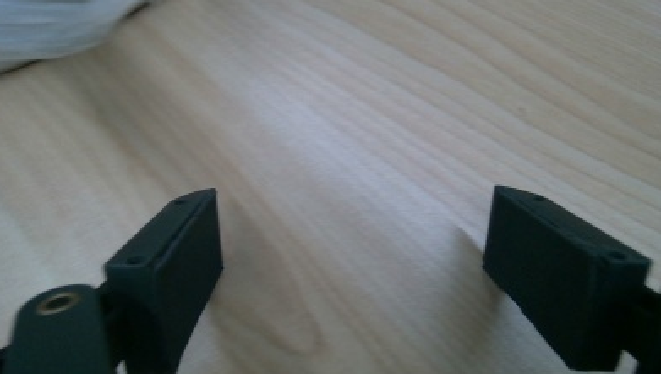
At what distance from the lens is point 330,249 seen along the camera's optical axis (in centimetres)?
10.6

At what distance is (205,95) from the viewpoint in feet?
0.429

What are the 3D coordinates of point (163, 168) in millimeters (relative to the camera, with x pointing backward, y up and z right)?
(-117, 6, -54)

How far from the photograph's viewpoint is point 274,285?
101 millimetres

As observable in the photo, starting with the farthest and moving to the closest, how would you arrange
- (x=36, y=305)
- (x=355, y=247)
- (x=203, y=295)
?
(x=355, y=247)
(x=203, y=295)
(x=36, y=305)

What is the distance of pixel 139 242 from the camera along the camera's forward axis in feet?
0.215

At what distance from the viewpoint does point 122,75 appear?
0.441 ft

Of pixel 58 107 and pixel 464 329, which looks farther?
pixel 58 107

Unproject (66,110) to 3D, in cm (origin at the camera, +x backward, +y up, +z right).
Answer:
(-12.7, 2.7, -9.3)

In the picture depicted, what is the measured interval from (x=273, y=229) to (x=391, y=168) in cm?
4.2

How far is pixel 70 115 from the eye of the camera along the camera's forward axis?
12.6 cm

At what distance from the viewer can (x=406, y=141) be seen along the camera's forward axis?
123 mm

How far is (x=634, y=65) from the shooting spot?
140 mm

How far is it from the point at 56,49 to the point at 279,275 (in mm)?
125

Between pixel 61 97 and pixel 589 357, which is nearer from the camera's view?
pixel 589 357

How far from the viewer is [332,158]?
0.393 feet

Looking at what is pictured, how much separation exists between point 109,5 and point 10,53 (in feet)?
0.131

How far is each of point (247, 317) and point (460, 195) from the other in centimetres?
7.2

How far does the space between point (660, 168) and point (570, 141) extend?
0.028 metres

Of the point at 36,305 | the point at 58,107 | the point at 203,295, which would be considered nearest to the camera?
the point at 36,305

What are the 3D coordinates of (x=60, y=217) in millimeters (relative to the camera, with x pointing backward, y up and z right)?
(-109, -9, -82)

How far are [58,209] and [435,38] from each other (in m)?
0.145

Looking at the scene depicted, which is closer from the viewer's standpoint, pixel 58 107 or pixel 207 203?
pixel 207 203
